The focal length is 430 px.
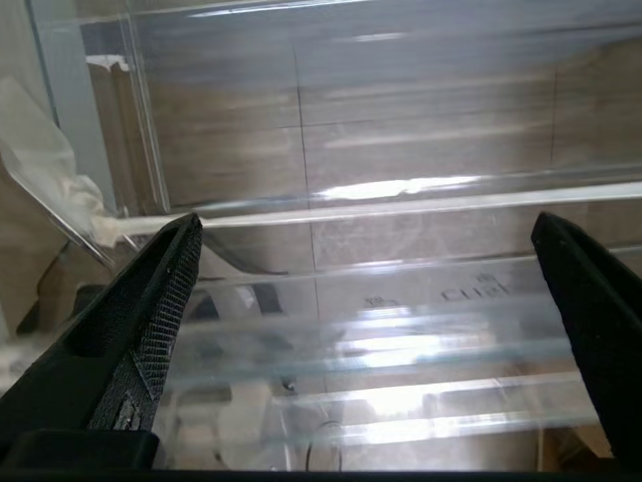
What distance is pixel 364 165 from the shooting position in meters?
1.077

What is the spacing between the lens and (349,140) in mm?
1064

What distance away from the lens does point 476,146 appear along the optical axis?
1.057 meters

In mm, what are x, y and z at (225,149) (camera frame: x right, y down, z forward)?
(-236, -224, 1085)

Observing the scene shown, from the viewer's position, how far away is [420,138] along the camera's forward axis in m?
1.058

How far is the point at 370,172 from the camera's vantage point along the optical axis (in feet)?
3.546

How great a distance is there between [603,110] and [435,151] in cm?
40.6

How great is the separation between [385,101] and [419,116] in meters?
0.089

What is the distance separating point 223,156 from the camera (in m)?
1.090

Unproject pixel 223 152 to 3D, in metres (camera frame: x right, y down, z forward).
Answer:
(-0.240, -0.218, 1.086)

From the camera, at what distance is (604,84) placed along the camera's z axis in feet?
3.302

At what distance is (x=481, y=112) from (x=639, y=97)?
37.3 cm

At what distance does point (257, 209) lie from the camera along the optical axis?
3.646 feet

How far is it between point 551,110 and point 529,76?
0.321 feet

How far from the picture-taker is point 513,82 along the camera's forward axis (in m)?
1.015

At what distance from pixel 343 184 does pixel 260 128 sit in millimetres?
242

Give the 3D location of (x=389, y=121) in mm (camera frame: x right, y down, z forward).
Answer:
(164, -287, 1050)

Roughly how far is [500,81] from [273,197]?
609mm
